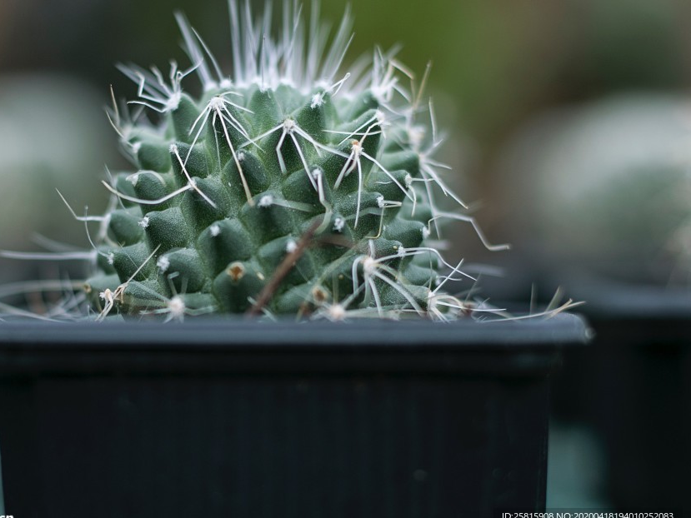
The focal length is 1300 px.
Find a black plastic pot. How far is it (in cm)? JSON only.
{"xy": [270, 422], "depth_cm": 14.5}
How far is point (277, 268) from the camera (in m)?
0.154
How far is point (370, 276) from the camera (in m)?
0.154
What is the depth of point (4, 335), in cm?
14.5
